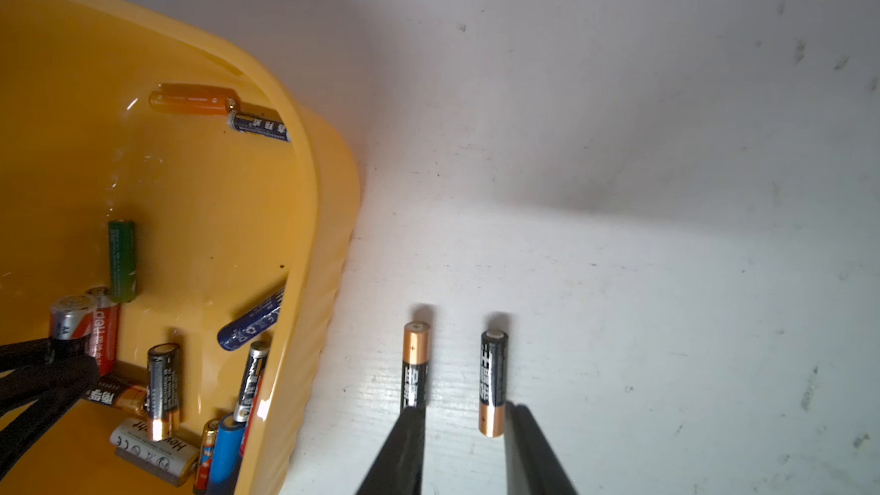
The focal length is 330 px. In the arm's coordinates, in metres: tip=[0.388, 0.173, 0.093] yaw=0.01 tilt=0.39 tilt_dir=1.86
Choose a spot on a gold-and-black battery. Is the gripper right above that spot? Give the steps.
Gold-and-black battery: pixel (494, 341)
Where the gripper would land: (477, 324)
Gap right in the picture ≈ 0.009 m
Gap up in the picture ≈ -0.003 m
Picture right, in the arm's axes = (cos(yaw), sin(yaw)) = (cos(0.01), sin(0.01)) = (1.000, 0.010)
Picture up, in the arm's axes = (-sin(yaw), cos(yaw)) = (-0.010, 1.000)
Move = gap right × picture right + gap up × picture up = 0.009 × (1.000, 0.010) + (-0.003) × (-0.010, 1.000) = (0.009, -0.003) m
Goal = tip + move = (0.388, 0.173) + (0.009, -0.003) = (0.397, 0.170) m
Distance to move = √(0.009² + (-0.003)²) = 0.009 m
Lined up (within 0.02 m)? 0.009 < 0.02, so yes
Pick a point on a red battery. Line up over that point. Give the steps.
Red battery: pixel (102, 343)
Where the gripper would land: (477, 324)
Gap right in the picture ≈ -0.213 m
Gap up in the picture ≈ -0.017 m
Picture right, in the arm's axes = (cos(yaw), sin(yaw)) = (cos(0.01), sin(0.01)) = (1.000, 0.010)
Picture up, in the arm's axes = (-sin(yaw), cos(yaw)) = (-0.010, 1.000)
Move = gap right × picture right + gap up × picture up = -0.213 × (1.000, 0.010) + (-0.017) × (-0.010, 1.000) = (-0.213, -0.019) m
Goal = tip + move = (0.388, 0.173) + (-0.213, -0.019) = (0.175, 0.154) m
Distance to move = √((-0.213)² + (-0.019)²) = 0.214 m
Lined up already (within 0.02 m)? 0.214 ≥ 0.02, so no
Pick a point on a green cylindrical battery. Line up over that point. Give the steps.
Green cylindrical battery: pixel (119, 228)
Where the gripper would land: (477, 324)
Gap right in the picture ≈ -0.195 m
Gap up in the picture ≈ 0.045 m
Picture right, in the arm's axes = (cos(yaw), sin(yaw)) = (cos(0.01), sin(0.01)) = (1.000, 0.010)
Picture up, in the arm's axes = (-sin(yaw), cos(yaw)) = (-0.010, 1.000)
Move = gap right × picture right + gap up × picture up = -0.195 × (1.000, 0.010) + 0.045 × (-0.010, 1.000) = (-0.195, 0.043) m
Goal = tip + move = (0.388, 0.173) + (-0.195, 0.043) = (0.193, 0.216) m
Distance to move = √((-0.195)² + 0.043²) = 0.200 m
Lined up already (within 0.02 m)? 0.200 ≥ 0.02, so no
